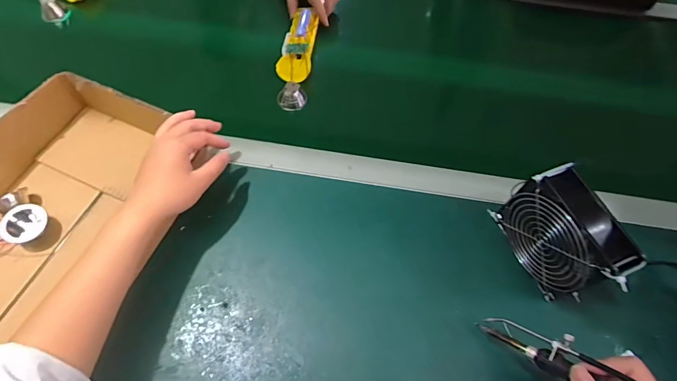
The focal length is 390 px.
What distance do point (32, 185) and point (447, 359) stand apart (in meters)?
0.535

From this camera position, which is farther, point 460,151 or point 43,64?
point 43,64

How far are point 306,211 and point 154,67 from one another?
3.153 ft

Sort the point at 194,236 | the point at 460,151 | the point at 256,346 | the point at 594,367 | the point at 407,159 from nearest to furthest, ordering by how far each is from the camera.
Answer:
the point at 594,367 → the point at 256,346 → the point at 194,236 → the point at 460,151 → the point at 407,159

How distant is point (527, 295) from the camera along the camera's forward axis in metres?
0.454

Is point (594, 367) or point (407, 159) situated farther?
point (407, 159)

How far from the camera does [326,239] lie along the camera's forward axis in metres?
0.484

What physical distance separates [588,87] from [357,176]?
0.606 m

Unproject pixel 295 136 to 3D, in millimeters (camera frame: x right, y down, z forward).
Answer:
(-141, -177, 1266)

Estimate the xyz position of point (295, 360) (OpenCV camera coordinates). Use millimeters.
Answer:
(-46, 183, 417)

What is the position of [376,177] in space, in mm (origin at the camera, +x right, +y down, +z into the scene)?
(51, -17, 522)

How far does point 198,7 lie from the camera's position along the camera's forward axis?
1.122 metres

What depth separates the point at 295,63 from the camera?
596 millimetres

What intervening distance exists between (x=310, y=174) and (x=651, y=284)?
43.1 cm

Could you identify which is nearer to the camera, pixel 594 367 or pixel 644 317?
pixel 594 367

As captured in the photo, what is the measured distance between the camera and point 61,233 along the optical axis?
0.468m

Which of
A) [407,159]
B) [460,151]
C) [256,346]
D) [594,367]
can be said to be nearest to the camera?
[594,367]

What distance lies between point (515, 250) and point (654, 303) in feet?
0.523

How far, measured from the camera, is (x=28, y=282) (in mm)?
443

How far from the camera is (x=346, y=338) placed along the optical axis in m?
0.436

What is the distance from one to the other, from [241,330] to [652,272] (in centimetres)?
48.4

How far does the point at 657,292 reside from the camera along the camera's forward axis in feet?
1.470

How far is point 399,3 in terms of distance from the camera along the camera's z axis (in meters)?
1.297
